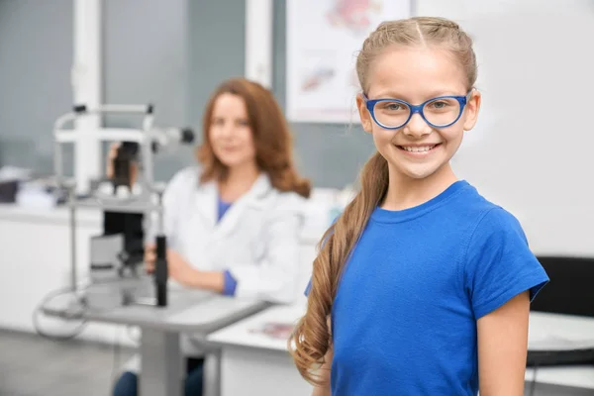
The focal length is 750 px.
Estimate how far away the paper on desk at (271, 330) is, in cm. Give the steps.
Edges: (249, 328), (292, 331)
Physical span ≈ 10.9 cm
Apparent span = √((292 - 249)² + (331 - 328)²) = 43 px
Distance from the camera = focal length × physical span / apparent span = 750 × 10.9 / 43 = 190.1 cm
